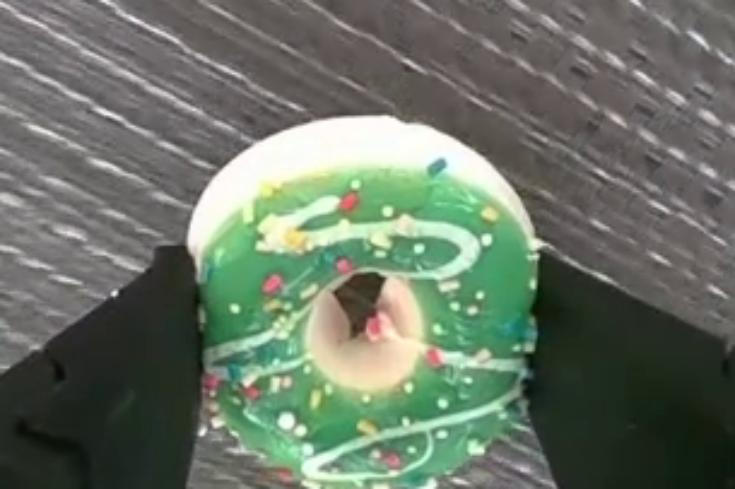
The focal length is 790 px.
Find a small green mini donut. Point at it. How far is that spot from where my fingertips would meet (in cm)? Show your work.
Where the fingertips would meet: pixel (360, 279), depth ~ 10.9 cm
Small green mini donut: pixel (357, 201), depth ~ 8.9 cm
Ahead = object depth - fingertip depth = 8.9 - 10.9 = -2.0 cm
Right of the fingertips ~ -0.2 cm
Down from the fingertips ~ -1.2 cm
Total distance = sqrt(ahead**2 + right**2 + down**2) = sqrt((-2.0)**2 + (-0.2)**2 + (-1.2)**2) = 2.3 cm
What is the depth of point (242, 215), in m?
0.092
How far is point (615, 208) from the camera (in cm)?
10.8
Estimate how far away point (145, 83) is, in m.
0.107
